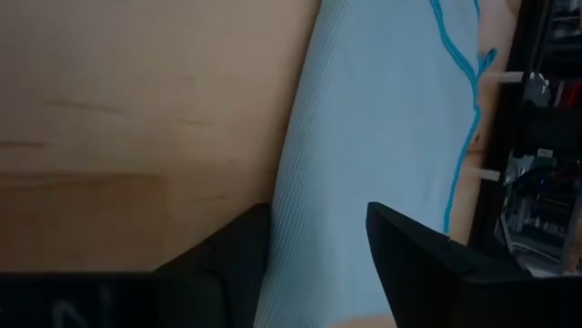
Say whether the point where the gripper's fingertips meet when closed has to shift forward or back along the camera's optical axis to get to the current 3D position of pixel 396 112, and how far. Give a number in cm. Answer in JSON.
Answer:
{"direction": "forward", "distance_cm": 3.9}

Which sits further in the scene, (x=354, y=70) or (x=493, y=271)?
(x=354, y=70)

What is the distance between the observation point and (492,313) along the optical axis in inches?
1.95

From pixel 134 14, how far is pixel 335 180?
8.6 centimetres

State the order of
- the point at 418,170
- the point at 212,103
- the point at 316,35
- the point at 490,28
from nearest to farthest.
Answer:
the point at 212,103 → the point at 316,35 → the point at 418,170 → the point at 490,28

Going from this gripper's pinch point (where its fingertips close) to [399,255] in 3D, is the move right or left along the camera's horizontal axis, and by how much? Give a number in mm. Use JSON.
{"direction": "right", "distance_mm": 19}

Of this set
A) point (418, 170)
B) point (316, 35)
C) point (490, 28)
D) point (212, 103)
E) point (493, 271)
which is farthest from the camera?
point (490, 28)

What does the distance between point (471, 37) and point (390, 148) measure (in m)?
0.12

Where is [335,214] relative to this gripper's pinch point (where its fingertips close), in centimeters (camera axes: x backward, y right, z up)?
(-1.3, 0.7, -0.1)

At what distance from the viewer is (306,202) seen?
110mm

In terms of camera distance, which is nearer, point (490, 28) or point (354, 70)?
point (354, 70)

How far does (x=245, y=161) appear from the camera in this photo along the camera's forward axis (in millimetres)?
91

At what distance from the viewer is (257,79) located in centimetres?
8.9

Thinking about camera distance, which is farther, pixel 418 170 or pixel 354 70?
pixel 418 170

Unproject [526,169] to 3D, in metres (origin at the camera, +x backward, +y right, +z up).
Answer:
(-0.320, 0.256, -0.004)

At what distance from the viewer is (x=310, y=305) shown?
0.12m

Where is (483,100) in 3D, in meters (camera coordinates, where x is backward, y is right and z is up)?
(-0.264, 0.172, 0.060)

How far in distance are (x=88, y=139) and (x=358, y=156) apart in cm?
9.9

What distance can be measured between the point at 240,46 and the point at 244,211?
0.162 feet

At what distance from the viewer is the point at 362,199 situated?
137 millimetres

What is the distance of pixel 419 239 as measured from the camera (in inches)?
2.91

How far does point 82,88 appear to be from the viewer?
60 millimetres

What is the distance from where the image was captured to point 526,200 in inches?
12.75

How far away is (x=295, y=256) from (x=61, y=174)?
0.255ft

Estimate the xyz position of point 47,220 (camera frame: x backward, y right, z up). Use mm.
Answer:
(-61, -52, -11)

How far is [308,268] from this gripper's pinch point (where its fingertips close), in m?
0.02

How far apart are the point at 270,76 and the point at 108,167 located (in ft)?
0.17
